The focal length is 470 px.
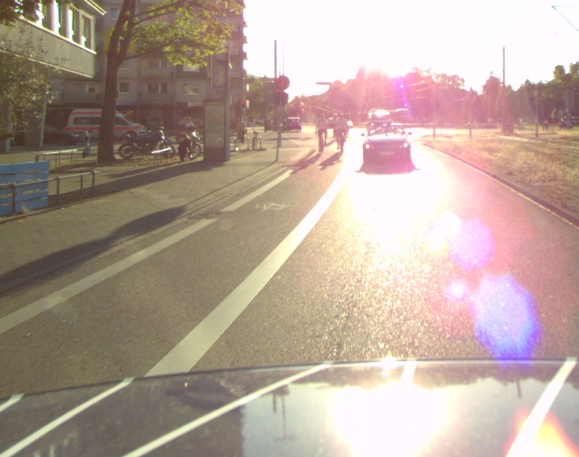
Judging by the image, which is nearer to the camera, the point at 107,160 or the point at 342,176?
the point at 342,176

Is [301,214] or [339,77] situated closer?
[301,214]

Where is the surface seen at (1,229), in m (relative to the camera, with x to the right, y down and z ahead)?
(-4.15, -0.13, 8.69)

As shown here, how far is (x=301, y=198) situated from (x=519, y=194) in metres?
4.64

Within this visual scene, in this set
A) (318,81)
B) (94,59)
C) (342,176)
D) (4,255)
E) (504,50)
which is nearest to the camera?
(4,255)

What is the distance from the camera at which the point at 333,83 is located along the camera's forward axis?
197ft

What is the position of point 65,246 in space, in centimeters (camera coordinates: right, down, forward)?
(-292, 14, 772)

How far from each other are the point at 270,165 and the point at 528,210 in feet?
36.3

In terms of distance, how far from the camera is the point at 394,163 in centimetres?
1653

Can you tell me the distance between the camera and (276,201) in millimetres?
10730

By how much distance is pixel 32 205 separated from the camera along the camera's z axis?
9582mm

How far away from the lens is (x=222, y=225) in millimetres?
8664

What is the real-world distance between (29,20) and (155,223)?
178 inches

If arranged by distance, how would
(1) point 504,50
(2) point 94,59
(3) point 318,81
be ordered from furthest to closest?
(3) point 318,81
(1) point 504,50
(2) point 94,59

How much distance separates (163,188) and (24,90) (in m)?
4.98

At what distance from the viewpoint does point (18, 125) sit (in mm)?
8456

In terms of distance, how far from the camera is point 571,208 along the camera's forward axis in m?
7.24

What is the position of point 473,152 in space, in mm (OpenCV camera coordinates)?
(7454, -2915, 17969)

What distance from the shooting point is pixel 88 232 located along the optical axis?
854cm

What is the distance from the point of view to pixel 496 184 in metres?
10.4

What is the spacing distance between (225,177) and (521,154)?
1074cm

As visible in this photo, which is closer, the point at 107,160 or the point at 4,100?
the point at 4,100

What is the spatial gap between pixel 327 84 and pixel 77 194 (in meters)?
52.4
